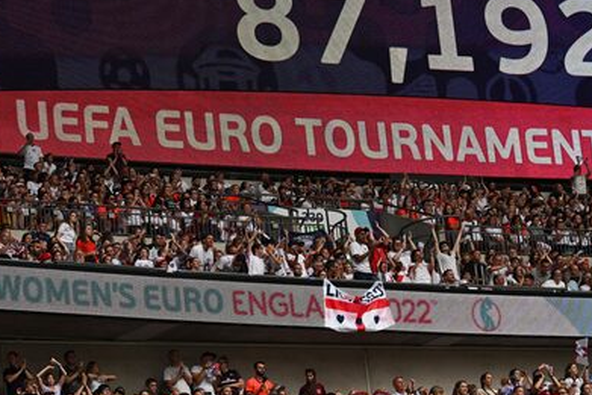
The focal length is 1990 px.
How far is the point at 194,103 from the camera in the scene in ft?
108

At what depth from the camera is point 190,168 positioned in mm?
32618

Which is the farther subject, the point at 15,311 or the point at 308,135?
the point at 308,135

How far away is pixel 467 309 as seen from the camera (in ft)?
96.6

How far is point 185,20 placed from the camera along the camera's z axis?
110 ft

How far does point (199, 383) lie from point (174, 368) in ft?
1.74

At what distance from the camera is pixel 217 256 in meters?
28.1

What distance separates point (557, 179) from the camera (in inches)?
1402

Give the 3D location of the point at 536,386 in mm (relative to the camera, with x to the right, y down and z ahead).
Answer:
(3180, 2501, 26412)

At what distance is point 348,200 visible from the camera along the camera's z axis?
31.7 meters

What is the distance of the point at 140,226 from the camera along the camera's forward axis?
92.5 feet

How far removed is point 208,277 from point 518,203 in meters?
7.42

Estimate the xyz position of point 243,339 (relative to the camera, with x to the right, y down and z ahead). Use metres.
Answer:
(-0.77, 2.08, 29.05)

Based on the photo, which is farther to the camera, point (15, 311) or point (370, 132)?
point (370, 132)

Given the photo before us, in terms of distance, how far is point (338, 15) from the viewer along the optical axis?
34834mm

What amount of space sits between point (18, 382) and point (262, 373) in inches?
147

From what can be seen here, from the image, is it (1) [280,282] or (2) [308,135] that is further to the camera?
(2) [308,135]

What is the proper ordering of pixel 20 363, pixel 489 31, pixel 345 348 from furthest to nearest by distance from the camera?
pixel 489 31 → pixel 345 348 → pixel 20 363

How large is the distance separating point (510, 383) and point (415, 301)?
2.49m

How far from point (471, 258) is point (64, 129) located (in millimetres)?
6793

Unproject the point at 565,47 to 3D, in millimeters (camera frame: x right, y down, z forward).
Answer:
(4916, -2736, 36388)

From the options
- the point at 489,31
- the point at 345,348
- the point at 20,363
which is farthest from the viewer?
the point at 489,31

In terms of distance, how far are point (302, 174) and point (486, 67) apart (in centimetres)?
441
